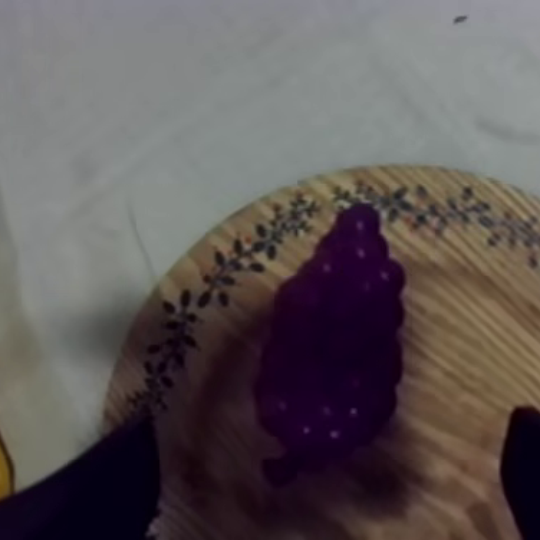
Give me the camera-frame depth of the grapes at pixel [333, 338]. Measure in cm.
It's roughly 29.0 cm from the lens.
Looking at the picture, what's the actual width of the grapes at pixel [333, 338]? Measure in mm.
Around 73 mm, I'd say.
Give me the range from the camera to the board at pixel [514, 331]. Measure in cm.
Roughly 28.0 cm.
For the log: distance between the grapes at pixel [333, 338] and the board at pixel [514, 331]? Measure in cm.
Close to 9.6 cm.
